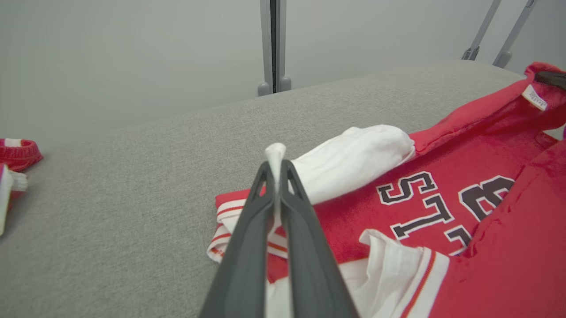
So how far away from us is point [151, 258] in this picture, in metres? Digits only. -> 0.172
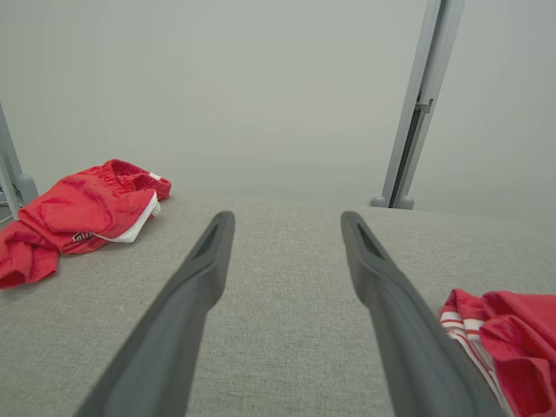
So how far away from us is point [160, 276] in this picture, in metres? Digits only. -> 0.285
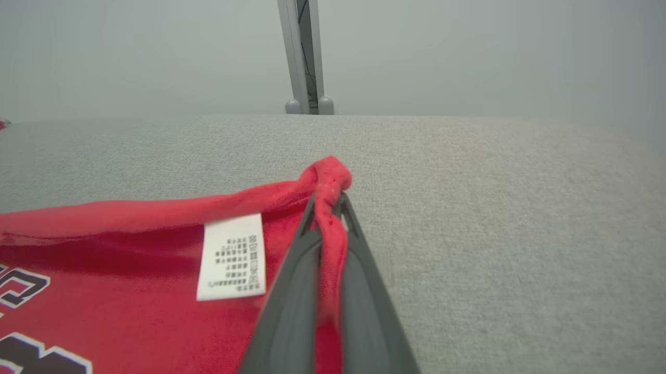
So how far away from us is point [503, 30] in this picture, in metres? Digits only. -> 0.499
